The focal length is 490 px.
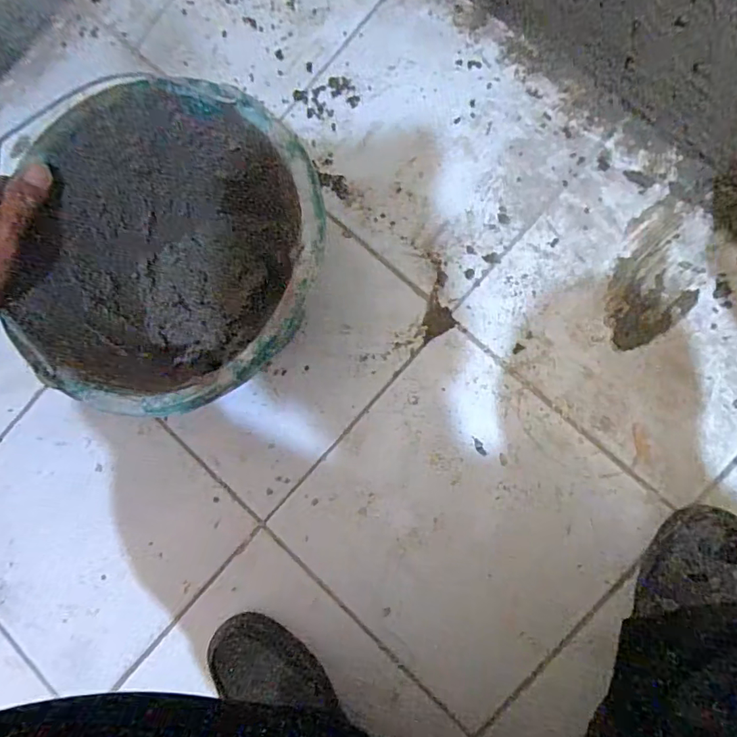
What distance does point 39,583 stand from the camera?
1.908ft

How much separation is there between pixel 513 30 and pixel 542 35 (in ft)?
0.10

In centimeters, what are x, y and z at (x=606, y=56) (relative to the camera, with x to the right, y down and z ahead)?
(23.9, -31.3, 49.4)

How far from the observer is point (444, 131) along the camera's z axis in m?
0.55

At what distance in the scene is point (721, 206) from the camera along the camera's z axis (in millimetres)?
497

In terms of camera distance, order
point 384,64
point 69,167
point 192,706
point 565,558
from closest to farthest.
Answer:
1. point 192,706
2. point 69,167
3. point 565,558
4. point 384,64

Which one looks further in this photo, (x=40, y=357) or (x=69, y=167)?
(x=69, y=167)

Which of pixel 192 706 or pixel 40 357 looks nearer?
pixel 192 706

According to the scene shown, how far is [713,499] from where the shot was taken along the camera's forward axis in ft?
1.57

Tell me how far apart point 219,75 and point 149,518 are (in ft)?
1.72

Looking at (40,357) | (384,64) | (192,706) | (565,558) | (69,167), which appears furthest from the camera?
(384,64)

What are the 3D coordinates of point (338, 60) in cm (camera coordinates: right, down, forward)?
(-3.5, -35.6, 57.3)

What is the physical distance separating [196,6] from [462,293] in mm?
482

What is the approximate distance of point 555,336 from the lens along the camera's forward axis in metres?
0.51

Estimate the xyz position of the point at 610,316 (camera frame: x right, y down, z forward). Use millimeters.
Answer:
(250, -53, 507)

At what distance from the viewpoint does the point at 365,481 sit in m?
0.53

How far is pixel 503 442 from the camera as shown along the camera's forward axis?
0.51 meters

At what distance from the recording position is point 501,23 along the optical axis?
1.808 ft

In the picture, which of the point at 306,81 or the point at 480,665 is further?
the point at 306,81

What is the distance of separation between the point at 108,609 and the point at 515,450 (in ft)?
1.61

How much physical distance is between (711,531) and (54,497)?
27.75 inches

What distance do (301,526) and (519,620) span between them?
0.24 m

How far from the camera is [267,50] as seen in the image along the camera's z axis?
0.59 m
